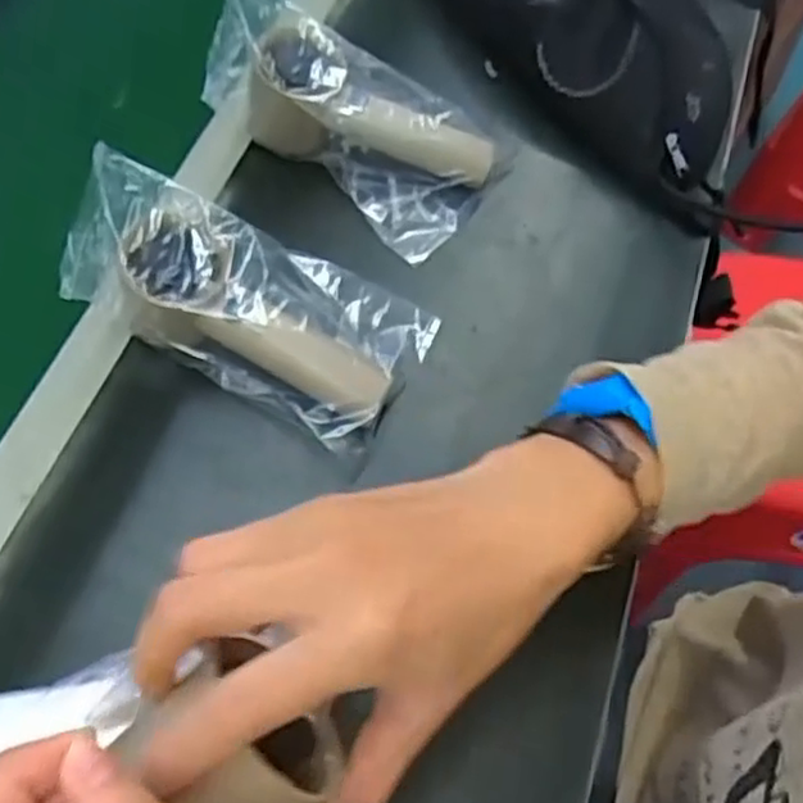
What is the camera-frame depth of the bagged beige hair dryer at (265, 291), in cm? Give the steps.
Edge pixels: (73, 221), (398, 391)
True size parallel to the image plane ≈ 20.1 cm
Size in the image = √((398 − 73)² + (391 − 221)²) = 367 px
Focal length ≈ 850 px
Depth = focal length × true size / size in the image = 850 × 20.1 / 367 = 46.6 cm
